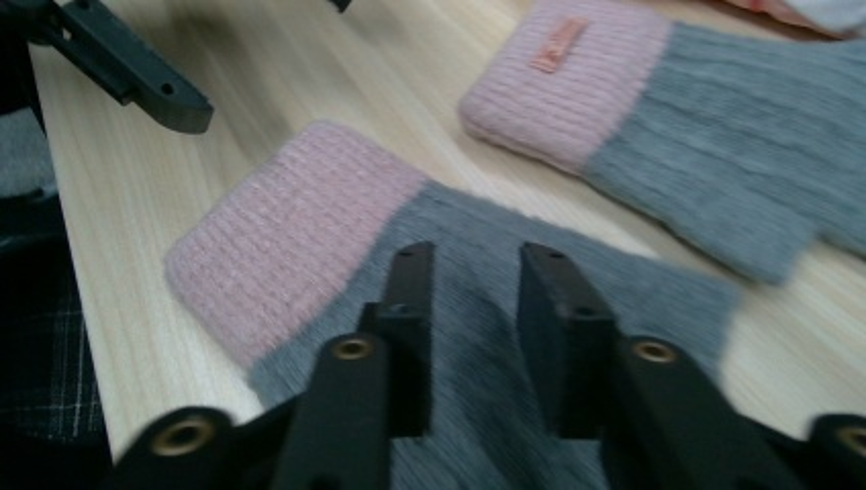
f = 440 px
What does the pink cloth at (278, 235) measure lengthwise? A rough figure will do. around 79 millimeters
Judging from the image, how far is the pink cloth at (278, 235) from the glove at (705, 121)? A rough figure will do. around 141 millimeters
